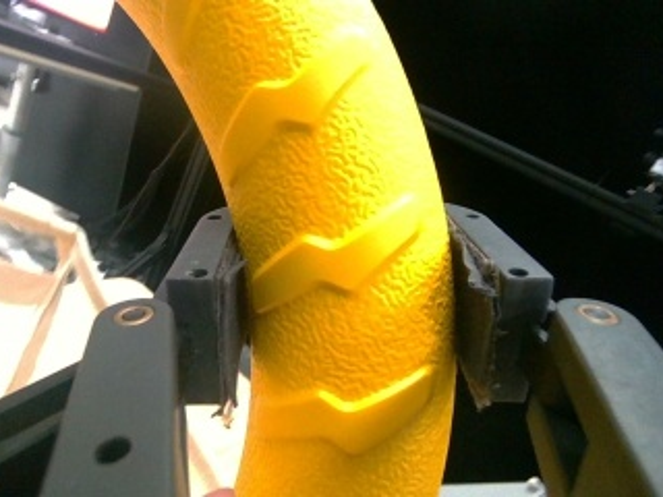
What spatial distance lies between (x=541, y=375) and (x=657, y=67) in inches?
42.37

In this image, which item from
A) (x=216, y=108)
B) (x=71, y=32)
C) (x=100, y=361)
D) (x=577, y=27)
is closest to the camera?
(x=100, y=361)

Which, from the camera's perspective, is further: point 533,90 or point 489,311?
point 533,90

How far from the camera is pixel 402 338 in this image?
84 mm

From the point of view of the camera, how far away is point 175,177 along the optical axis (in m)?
1.493

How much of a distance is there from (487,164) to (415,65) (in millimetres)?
307

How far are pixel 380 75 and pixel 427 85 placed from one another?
3.623 feet

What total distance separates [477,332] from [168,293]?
56 millimetres

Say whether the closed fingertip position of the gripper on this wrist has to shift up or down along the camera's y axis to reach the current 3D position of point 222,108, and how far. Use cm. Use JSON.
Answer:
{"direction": "up", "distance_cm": 2.1}

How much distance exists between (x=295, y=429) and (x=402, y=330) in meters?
0.028

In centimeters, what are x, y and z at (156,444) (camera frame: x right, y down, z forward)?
(-2.0, 2.3, 5.1)

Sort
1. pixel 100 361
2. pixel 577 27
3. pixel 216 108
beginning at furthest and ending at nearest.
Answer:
1. pixel 577 27
2. pixel 216 108
3. pixel 100 361

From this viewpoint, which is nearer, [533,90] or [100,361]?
[100,361]

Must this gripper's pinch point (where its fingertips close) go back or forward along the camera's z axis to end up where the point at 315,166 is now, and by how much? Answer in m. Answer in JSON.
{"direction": "back", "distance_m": 0.029}

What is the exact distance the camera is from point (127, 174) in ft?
5.251

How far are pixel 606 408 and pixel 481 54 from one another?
1127 millimetres

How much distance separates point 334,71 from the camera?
78mm

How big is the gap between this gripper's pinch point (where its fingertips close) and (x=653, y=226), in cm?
99.7

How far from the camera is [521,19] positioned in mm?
992

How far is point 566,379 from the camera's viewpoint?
0.226ft

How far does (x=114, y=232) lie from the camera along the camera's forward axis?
164.6 centimetres

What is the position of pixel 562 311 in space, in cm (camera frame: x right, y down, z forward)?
(3.8, 1.0, 7.5)

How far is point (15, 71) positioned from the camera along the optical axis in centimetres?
154.8

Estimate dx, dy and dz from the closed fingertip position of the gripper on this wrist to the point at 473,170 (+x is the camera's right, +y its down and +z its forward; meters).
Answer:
(0.328, -0.176, 0.950)

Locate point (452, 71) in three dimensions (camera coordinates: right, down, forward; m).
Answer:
(0.284, -0.418, 1.071)

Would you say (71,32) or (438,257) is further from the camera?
(71,32)

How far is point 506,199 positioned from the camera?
40.71 inches
